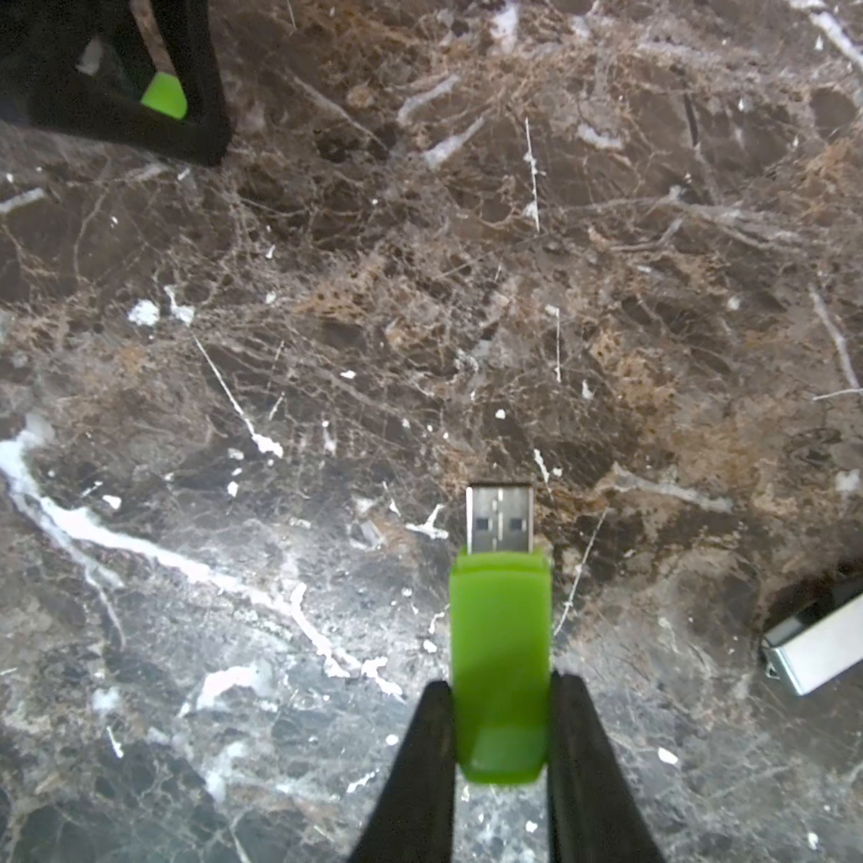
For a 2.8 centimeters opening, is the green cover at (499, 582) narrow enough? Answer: yes
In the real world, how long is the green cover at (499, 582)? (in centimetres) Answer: 4.1 centimeters
